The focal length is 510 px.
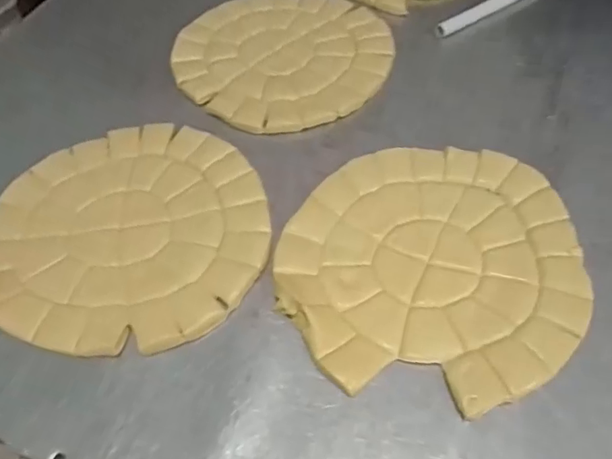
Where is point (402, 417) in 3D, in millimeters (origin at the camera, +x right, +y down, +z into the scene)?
(86, 166, 450)

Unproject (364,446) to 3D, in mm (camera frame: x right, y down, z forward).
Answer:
(51, 187, 439)

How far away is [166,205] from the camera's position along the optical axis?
1.903 feet

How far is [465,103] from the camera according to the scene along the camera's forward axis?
2.210 ft

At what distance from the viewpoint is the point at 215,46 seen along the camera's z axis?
2.419 ft

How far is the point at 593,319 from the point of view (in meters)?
0.491

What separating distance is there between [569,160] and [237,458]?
0.498 m

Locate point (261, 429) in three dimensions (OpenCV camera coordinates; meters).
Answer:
(-0.039, 0.176, 0.449)

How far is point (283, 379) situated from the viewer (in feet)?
1.547

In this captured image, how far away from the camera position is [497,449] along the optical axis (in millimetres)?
429

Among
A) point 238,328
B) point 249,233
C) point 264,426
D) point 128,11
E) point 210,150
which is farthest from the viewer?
point 128,11

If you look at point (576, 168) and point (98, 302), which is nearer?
point (98, 302)

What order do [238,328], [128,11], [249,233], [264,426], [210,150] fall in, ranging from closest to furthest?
[264,426]
[238,328]
[249,233]
[210,150]
[128,11]

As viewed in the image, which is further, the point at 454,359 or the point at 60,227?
the point at 60,227

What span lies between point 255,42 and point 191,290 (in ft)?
1.325

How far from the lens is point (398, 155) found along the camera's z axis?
62.1 centimetres

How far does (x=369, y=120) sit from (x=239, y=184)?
0.627 feet

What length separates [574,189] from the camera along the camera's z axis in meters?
0.584

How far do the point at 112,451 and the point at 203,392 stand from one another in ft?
0.294

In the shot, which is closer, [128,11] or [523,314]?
[523,314]

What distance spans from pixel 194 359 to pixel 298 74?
15.87 inches

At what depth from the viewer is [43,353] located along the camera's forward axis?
1.612 ft

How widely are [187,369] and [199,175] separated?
0.750 feet
